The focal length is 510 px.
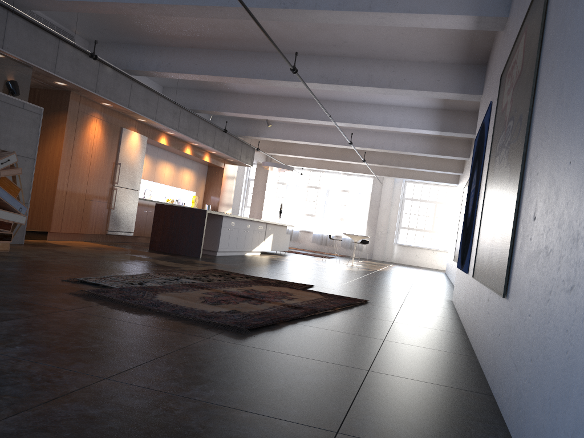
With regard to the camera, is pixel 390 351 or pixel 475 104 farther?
pixel 475 104

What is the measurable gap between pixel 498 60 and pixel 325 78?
3604 mm

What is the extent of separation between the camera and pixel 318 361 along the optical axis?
127 inches

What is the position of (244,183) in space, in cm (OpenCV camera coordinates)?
(-334, -223, 2437)

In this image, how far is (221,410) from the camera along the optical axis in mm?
2151

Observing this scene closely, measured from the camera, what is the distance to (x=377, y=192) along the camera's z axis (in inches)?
906

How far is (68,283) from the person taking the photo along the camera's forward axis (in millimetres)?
4808

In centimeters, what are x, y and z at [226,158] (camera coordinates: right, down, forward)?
(-267, -221, 1555)

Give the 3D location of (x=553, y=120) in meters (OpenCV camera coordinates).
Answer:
(1.15, -0.52, 2.41)

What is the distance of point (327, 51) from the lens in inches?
345

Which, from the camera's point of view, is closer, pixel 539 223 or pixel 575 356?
pixel 575 356

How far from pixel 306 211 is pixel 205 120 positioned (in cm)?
1130

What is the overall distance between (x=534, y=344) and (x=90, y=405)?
184 cm

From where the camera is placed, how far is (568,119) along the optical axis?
212 cm

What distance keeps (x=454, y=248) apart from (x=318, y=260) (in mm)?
4165

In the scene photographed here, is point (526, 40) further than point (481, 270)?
No

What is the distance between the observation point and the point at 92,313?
3672 mm

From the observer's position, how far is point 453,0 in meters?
5.71

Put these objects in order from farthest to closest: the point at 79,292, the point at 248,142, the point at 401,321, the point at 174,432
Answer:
the point at 248,142 > the point at 401,321 > the point at 79,292 > the point at 174,432

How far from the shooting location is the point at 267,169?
16.4 m

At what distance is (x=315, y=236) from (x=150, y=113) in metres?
13.4

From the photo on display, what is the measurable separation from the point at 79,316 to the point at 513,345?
9.21ft

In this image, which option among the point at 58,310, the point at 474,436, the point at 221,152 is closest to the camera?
the point at 474,436
